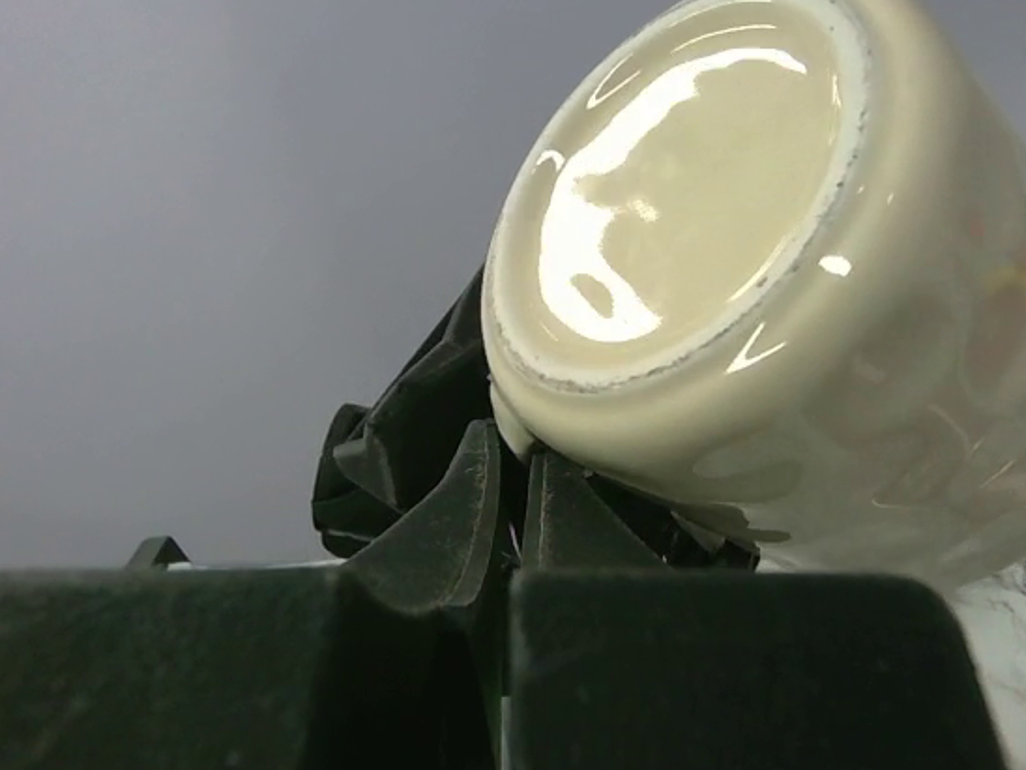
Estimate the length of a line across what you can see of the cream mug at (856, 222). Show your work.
True size ~ 7.9 cm
Edges: (719, 534), (941, 32)
Size in the image = sqrt((941 - 719)**2 + (534 - 32)**2) = 549 px
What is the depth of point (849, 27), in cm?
9.8
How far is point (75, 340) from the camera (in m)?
0.674
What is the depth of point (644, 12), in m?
0.738
